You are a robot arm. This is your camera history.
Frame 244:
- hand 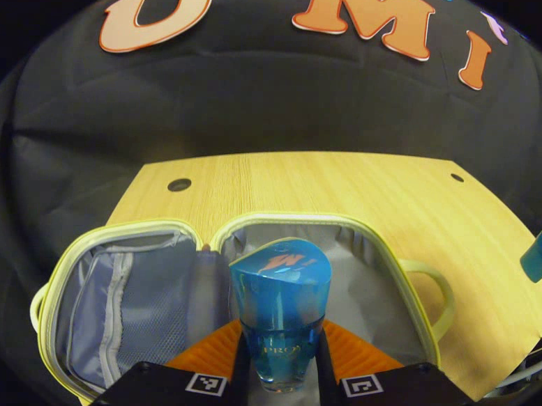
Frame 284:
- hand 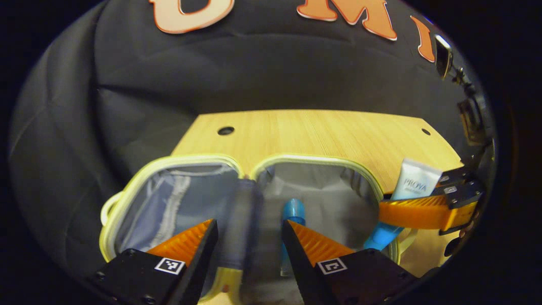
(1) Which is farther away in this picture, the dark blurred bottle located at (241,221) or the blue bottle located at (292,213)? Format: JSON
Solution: {"estimate": "blue bottle"}
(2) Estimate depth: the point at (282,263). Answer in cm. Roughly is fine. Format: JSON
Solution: {"estimate_cm": 18}
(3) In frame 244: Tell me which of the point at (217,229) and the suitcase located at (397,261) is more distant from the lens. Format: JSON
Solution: {"estimate": "point at (217,229)"}
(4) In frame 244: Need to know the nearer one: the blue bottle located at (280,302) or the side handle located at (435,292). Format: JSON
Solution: {"estimate": "blue bottle"}
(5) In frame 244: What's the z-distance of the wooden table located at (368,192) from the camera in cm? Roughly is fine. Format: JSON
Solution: {"estimate_cm": 49}
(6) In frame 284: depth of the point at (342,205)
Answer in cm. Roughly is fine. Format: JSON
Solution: {"estimate_cm": 26}
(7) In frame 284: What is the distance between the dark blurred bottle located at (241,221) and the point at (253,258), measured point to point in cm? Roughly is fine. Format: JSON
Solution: {"estimate_cm": 7}
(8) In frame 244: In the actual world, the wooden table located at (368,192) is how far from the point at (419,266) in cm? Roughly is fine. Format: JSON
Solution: {"estimate_cm": 25}
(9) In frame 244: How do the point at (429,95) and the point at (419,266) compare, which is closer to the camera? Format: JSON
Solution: {"estimate": "point at (419,266)"}
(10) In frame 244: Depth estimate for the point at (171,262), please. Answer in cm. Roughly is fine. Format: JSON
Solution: {"estimate_cm": 26}
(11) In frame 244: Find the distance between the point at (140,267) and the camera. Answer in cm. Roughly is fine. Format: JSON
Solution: {"estimate_cm": 26}
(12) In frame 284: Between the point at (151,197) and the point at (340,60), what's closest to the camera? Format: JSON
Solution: {"estimate": "point at (151,197)"}
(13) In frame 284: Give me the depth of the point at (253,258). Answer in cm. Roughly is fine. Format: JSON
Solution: {"estimate_cm": 19}
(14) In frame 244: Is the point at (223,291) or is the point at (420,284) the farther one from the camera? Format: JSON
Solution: {"estimate": "point at (420,284)"}
